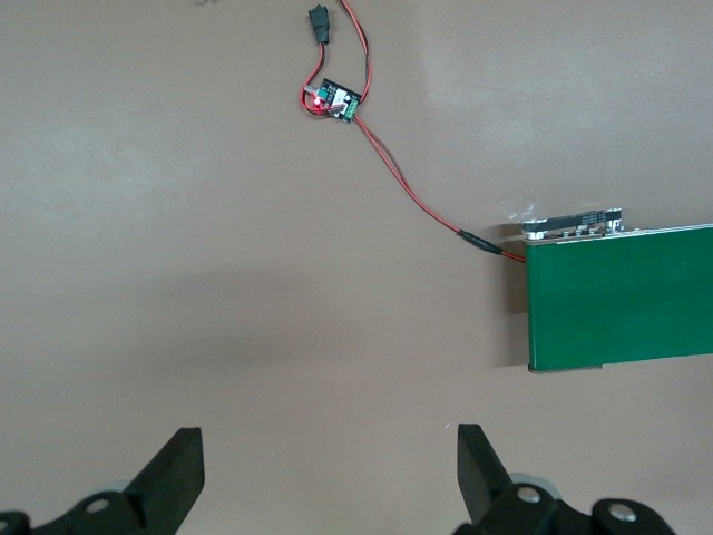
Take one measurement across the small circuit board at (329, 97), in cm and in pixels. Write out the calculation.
True span ≈ 5.1 cm
Edge pixels: (316, 91), (355, 110)
Apparent span = √((355 - 316)² + (110 - 91)²) = 43 px
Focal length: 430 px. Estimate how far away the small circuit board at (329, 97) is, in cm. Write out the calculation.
Depth = focal length × true span / apparent span = 430 × 5.1 / 43 = 51.0 cm
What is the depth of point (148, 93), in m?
0.515
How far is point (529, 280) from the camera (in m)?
0.487
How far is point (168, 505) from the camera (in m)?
0.123
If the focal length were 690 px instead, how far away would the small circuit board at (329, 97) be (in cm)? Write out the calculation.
Depth = focal length × true span / apparent span = 690 × 5.1 / 43 = 81.8 cm
